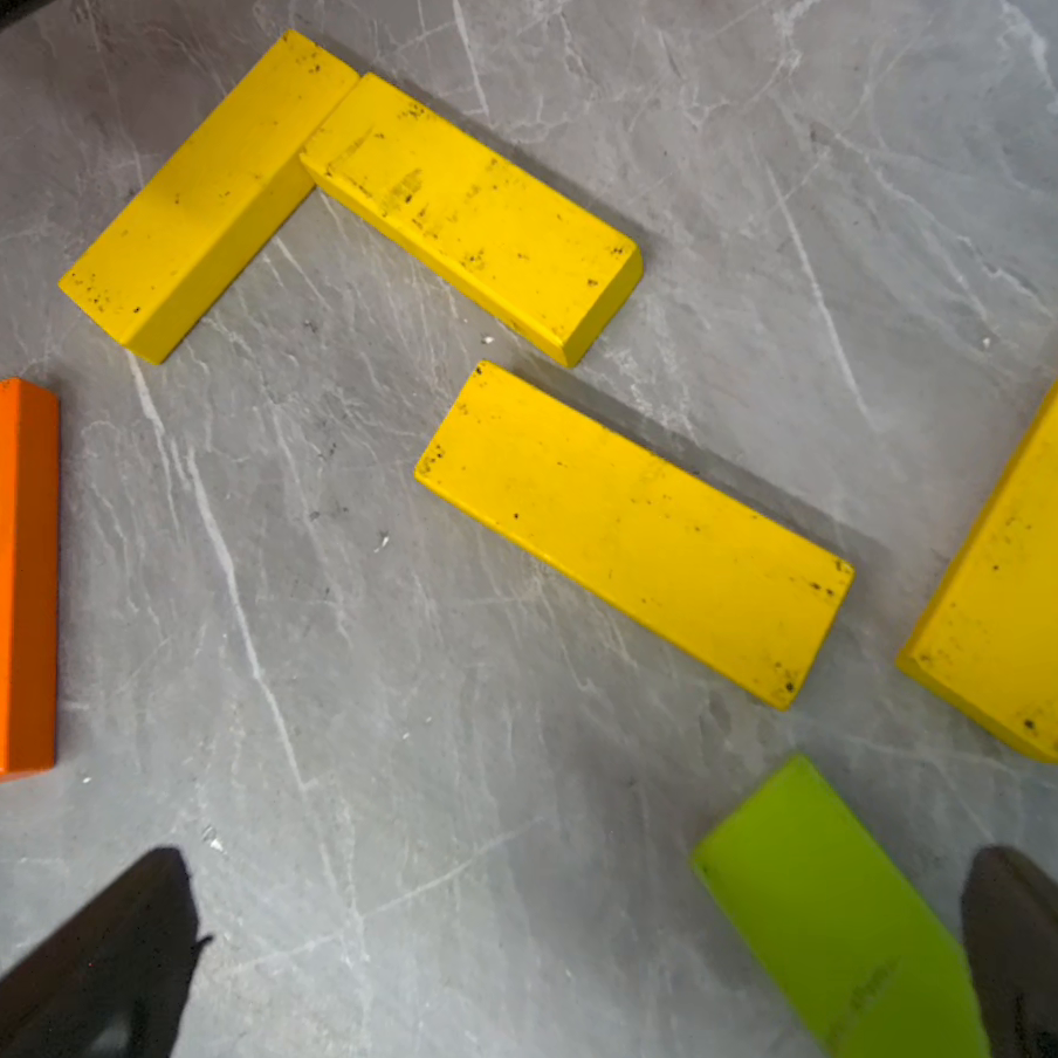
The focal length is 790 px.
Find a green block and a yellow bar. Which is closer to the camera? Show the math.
Green block: at (854, 948), depth ≈ 13.8 cm
Yellow bar: at (207, 212), depth ≈ 20.3 cm
Depths: 13.8 < 20.3
Closer: green block
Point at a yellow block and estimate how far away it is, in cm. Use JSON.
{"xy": [1018, 641], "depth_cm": 14.6}
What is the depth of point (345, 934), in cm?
16.2
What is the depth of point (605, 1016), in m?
0.15
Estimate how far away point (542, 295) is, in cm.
18.1
